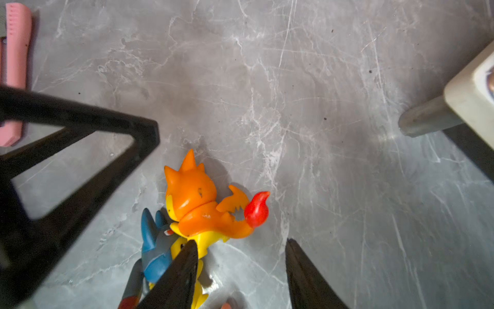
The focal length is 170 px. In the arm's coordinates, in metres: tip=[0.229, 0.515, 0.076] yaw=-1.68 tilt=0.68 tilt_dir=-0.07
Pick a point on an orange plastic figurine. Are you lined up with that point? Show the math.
Orange plastic figurine: pixel (197, 203)
Going straight down, the gripper lands at: (239, 243)
Offset right in the picture: about -0.029 m
Offset up in the picture: about 0.021 m
Picture right, in the arm's axes = (cos(yaw), sin(yaw)) = (cos(-1.68), sin(-1.68)) = (-0.109, -0.994)
Picture up, in the arm's axes = (-sin(yaw), cos(yaw)) = (0.994, -0.109)
Move = offset right * picture right + offset up * picture up = -0.029 * (-0.109, -0.994) + 0.021 * (0.994, -0.109) = (0.024, 0.027) m
New position = tip + move = (0.229, 0.515) + (0.024, 0.027) = (0.253, 0.542) m
Distance to move = sqrt(0.024^2 + 0.027^2) = 0.036 m
Lined up (within 0.02 m)? 0.036 >= 0.02, so no
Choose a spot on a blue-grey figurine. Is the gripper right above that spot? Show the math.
Blue-grey figurine: pixel (156, 251)
Going straight down, the gripper lands at: (239, 243)
Offset right in the picture: about -0.056 m
Offset up in the picture: about -0.008 m
Picture right, in the arm's axes = (cos(yaw), sin(yaw)) = (cos(-1.68), sin(-1.68)) = (-0.109, -0.994)
Picture up, in the arm's axes = (-sin(yaw), cos(yaw)) = (0.994, -0.109)
Move = offset right * picture right + offset up * picture up = -0.056 * (-0.109, -0.994) + (-0.008) * (0.994, -0.109) = (-0.002, 0.057) m
New position = tip + move = (0.229, 0.515) + (-0.002, 0.057) = (0.227, 0.572) m
Distance to move = sqrt((-0.002)^2 + 0.057^2) = 0.057 m
Lined up (within 0.02 m)? 0.057 >= 0.02, so no
